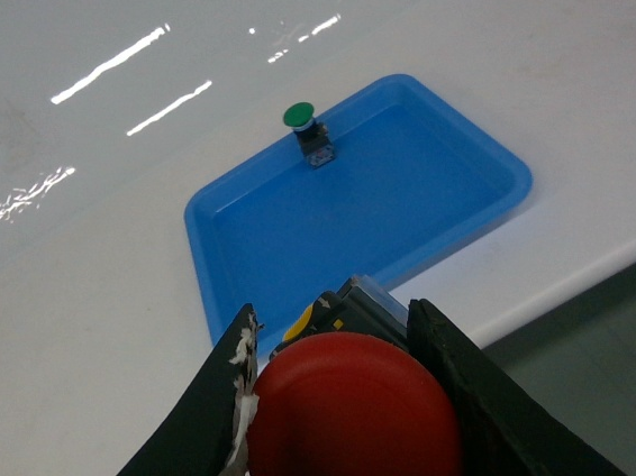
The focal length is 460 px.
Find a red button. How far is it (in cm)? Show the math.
Pixel: (354, 409)
Edge pixels: (259, 404), (451, 404)
Size in pixels = 451 - 259 = 192 px
Real size ~ 3.2 cm
Depth = focal length * real size / size in pixels = 460 * 3.2 / 192 = 7.7 cm
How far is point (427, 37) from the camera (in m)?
0.63
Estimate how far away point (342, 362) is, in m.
0.07
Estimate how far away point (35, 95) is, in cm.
67.6
